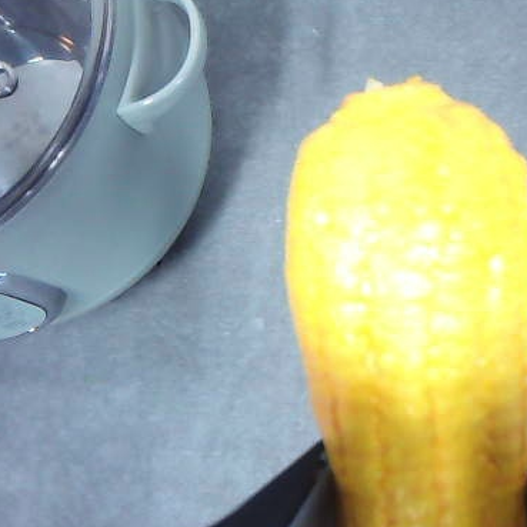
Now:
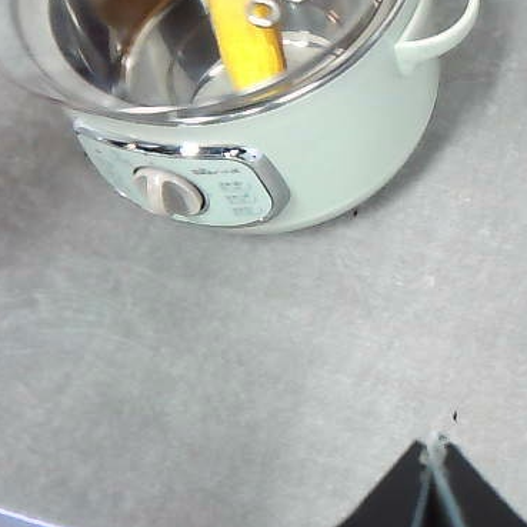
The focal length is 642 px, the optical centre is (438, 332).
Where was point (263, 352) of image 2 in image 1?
[99, 444]
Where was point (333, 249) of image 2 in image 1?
[145, 311]
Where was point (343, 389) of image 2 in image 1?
[194, 463]
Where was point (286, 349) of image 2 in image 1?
[123, 435]
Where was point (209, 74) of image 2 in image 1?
out of view
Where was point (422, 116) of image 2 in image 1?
[193, 150]
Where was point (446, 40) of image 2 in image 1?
[172, 94]
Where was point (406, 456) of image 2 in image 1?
on the gripper
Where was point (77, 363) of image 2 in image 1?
out of view
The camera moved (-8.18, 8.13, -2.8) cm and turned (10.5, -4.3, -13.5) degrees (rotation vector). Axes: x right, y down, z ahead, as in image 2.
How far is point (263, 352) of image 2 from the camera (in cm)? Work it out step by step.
Same point in image 1: (99, 444)
Lens distortion: small
Corrected for the turn = (99, 444) rotated by (-10.5, 4.3, 13.5) degrees = (117, 484)
Shift in x = 117 - 263 = -146 px
Pixels from centre = 117 - 438 = -321 px
Depth = (focal length * move right - pixels from centre * move ahead) / shift = (642 * (-8.18) - (-321) * (-2.8)) / (-146) = (-5251.56 - 898.8) / (-146) = -6150.36 / (-146) = 42.1 cm
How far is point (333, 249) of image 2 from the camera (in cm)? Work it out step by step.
Same point in image 1: (145, 311)
Lens distortion: small
Corrected for the turn = (145, 311) rotated by (-10.5, 4.3, 13.5) degrees = (200, 366)
Shift in x = 200 - 333 = -133 px
Pixels from centre = 200 - 438 = -238 px
Depth = (focal length * move right - pixels from centre * move ahead) / shift = (642 * (-8.18) - (-238) * (-2.8)) / (-133) = (-5251.56 - 666.4) / (-133) = -5917.96 / (-133) = 44.5 cm
